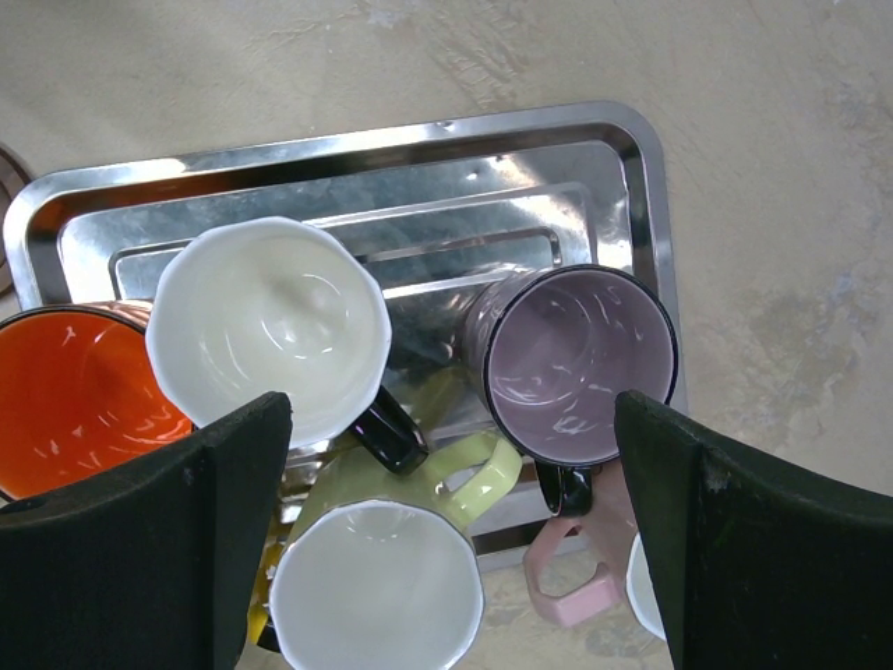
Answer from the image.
Seen from the camera, the tray located at <444, 205> lies at a depth of 12 inches.
